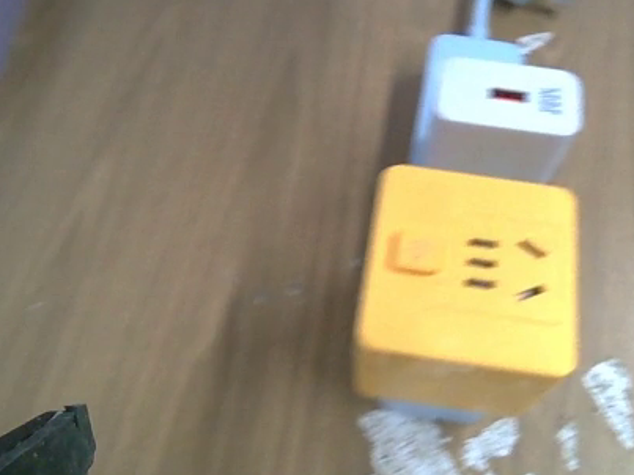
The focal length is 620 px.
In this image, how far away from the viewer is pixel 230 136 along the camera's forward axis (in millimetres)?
299

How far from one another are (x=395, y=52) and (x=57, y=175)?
0.17m

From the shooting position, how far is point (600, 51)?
1.023 ft

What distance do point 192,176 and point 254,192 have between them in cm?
3.0

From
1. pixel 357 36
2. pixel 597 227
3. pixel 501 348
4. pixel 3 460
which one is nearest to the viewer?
pixel 3 460

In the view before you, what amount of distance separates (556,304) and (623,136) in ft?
0.54

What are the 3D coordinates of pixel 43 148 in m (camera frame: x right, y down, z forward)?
(-0.128, -0.042, 0.301)

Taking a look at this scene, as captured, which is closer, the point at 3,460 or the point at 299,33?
the point at 3,460

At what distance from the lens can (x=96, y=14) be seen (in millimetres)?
338

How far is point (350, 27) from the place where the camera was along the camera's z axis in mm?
326

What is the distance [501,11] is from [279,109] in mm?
135

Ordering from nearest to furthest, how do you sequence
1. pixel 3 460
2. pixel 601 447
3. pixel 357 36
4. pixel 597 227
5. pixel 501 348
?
pixel 3 460 < pixel 501 348 < pixel 601 447 < pixel 597 227 < pixel 357 36

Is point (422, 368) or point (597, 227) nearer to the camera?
point (422, 368)

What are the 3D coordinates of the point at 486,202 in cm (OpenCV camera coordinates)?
(5.1, -1.1, 18.0)

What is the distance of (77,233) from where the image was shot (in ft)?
0.92

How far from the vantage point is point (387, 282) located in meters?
0.17

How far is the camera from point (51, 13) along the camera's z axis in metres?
0.34

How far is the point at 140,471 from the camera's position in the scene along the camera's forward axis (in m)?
0.24

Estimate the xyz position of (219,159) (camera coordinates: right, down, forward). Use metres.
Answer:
(-0.045, -0.036, 0.294)

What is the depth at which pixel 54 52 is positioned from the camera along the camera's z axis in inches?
12.89

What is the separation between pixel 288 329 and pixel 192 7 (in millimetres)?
190

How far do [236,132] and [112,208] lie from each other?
0.07 m

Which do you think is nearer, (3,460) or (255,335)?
(3,460)
